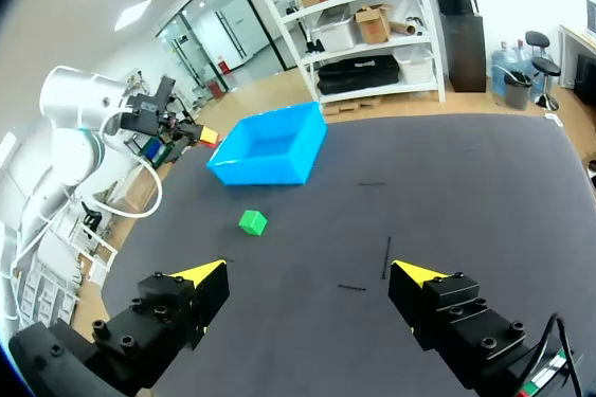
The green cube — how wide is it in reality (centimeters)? Around 4.5 cm.
